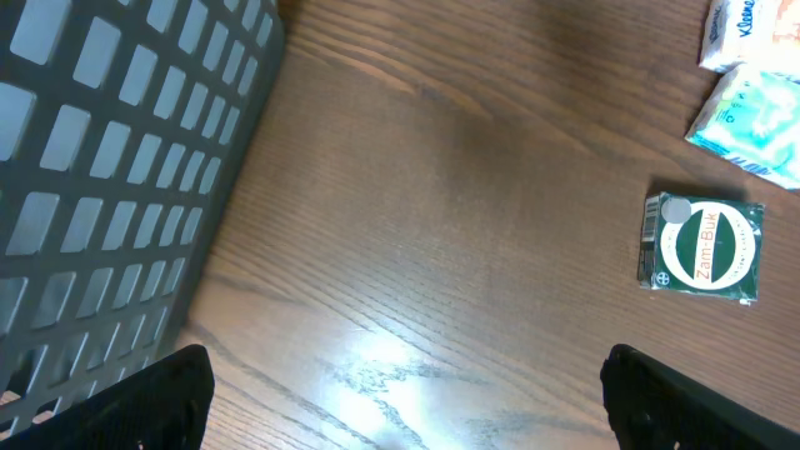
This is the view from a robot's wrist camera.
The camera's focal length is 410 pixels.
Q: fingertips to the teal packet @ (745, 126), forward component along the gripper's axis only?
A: About 18.5 cm, forward only.
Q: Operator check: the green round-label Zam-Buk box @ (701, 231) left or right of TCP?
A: The green round-label Zam-Buk box @ (701, 231)? right.
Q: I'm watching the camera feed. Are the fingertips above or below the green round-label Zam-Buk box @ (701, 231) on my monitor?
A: The fingertips appear below the green round-label Zam-Buk box @ (701, 231) in the photo.
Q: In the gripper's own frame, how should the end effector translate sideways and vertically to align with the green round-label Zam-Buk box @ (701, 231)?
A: The gripper should go 19.1 cm right and 4.4 cm down.
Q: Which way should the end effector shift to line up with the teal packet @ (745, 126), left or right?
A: Pretty sure it's right.
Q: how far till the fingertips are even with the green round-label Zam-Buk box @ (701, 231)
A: Estimated 15.9 cm.
